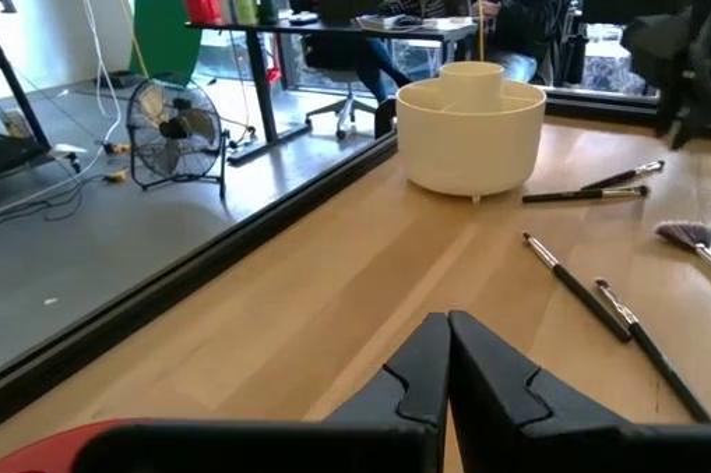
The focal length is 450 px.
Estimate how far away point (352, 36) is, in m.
1.968
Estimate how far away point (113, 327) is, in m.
0.299
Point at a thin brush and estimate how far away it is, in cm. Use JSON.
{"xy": [541, 250], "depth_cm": 37.0}
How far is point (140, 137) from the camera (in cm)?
245.7
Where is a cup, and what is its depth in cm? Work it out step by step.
Pixel: (470, 77)
Edges: (439, 87), (500, 87)
Size in the image = 500 - 439 = 61 px
Actual size ~ 6.0 cm
Distance from the camera = focal length * actual size / size in the image = 450 * 6.0 / 61 = 44.3 cm
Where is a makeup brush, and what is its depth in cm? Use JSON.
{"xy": [689, 235], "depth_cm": 38.1}
